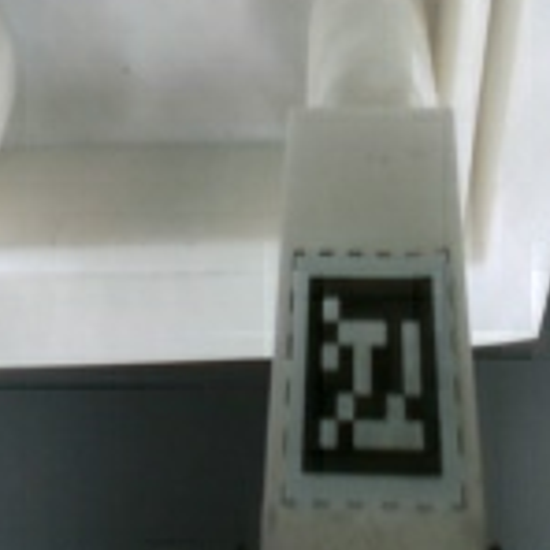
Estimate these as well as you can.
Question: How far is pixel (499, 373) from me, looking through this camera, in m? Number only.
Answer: 0.221

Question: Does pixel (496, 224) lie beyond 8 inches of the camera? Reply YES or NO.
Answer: NO.

